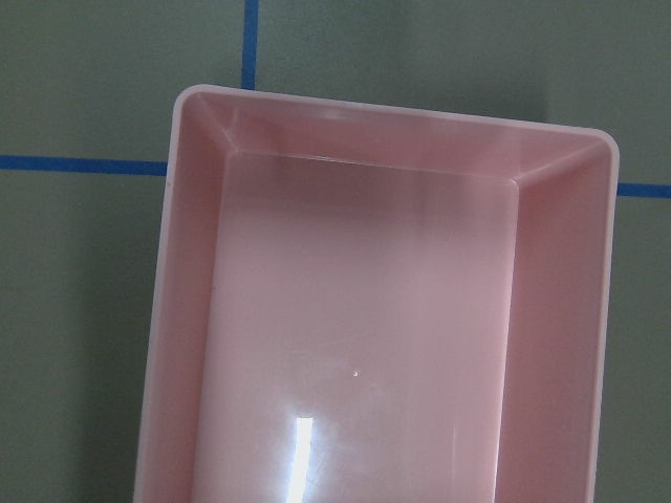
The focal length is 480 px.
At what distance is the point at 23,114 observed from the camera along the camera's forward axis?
0.348 meters

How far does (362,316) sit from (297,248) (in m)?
0.069

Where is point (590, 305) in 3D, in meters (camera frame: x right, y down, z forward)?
(0.148, 0.032, 0.283)

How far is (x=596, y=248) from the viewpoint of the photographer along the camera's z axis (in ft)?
0.925

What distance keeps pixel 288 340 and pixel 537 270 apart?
0.183 metres

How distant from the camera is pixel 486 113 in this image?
37.0 centimetres

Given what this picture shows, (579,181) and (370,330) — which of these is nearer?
(579,181)

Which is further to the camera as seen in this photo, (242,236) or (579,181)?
(242,236)

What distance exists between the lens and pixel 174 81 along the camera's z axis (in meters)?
0.355

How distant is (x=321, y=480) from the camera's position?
35.3cm

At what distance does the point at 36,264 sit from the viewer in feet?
1.136

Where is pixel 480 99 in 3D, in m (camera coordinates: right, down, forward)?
(0.110, -0.115, 0.369)

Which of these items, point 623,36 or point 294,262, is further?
point 623,36

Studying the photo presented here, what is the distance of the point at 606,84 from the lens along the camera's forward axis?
0.376 meters

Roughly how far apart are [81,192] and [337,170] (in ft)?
0.608

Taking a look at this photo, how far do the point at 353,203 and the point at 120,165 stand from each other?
172mm

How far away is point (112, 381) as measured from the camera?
1.140ft

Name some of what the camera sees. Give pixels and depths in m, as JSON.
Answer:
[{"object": "pink bin", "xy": [184, 315], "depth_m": 0.297}]
